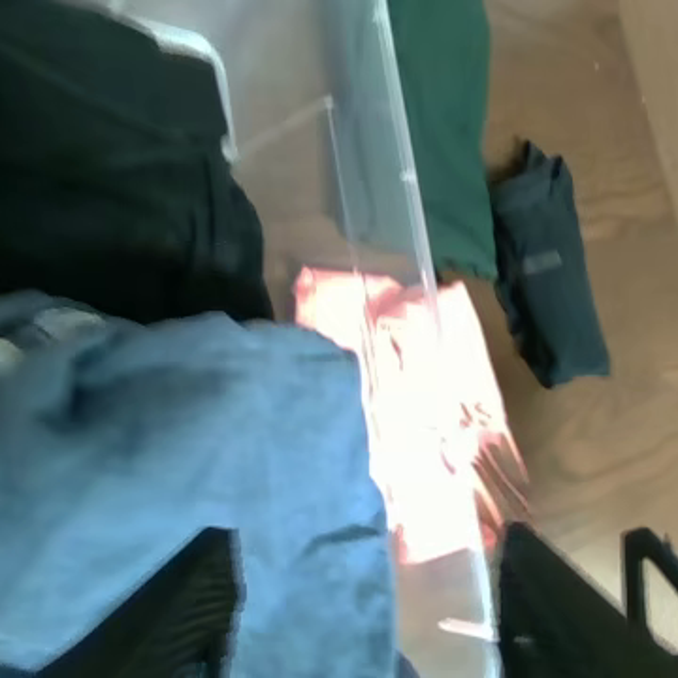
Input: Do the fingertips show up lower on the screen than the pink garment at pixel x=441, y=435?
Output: Yes
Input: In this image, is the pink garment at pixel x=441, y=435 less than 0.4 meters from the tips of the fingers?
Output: Yes
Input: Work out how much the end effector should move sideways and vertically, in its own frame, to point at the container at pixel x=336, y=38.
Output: 7 millimeters to the left / 73 millimeters up
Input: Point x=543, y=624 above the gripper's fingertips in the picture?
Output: No
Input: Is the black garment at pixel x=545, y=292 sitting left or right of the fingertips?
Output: Right
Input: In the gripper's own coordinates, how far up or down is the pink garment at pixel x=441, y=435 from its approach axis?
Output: 155 millimeters down
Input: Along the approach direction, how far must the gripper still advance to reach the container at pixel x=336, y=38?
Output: 262 millimeters
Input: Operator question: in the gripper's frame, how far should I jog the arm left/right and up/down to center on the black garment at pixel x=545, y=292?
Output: 158 millimeters to the right / 112 millimeters down
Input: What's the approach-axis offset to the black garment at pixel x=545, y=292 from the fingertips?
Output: 393 millimeters
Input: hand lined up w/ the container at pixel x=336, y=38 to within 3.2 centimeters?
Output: No
